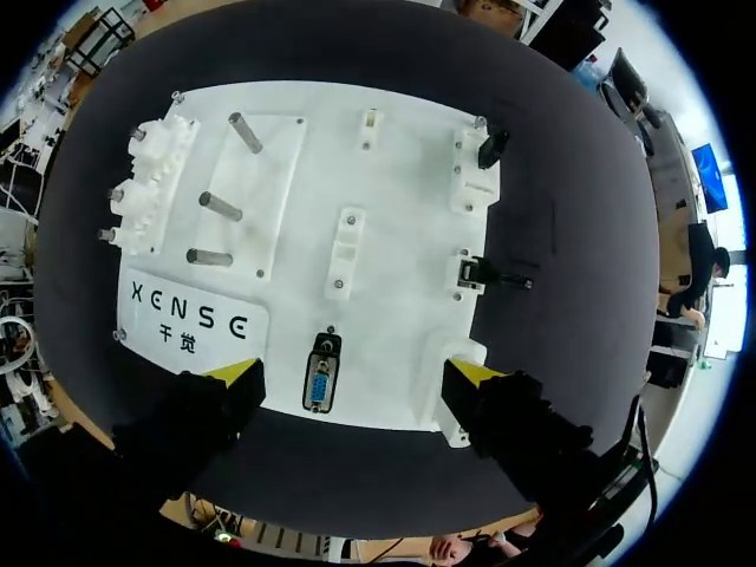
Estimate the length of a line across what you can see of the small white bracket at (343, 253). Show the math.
Actual size ≈ 5.9 cm
Endpoints: (335, 299), (353, 208)
Size in pixels = sqrt((353 - 335)^2 + (299 - 208)^2) = 93 px
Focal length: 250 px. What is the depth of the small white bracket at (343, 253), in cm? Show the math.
Depth = focal length * actual size / size in pixels = 250 * 5.9 / 93 = 15.9 cm
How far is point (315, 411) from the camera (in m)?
0.113
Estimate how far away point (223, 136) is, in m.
0.152
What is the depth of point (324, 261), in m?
0.158
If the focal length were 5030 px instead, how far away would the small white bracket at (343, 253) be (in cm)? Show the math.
Depth = focal length * actual size / size in pixels = 5030 * 5.9 / 93 = 319.1 cm
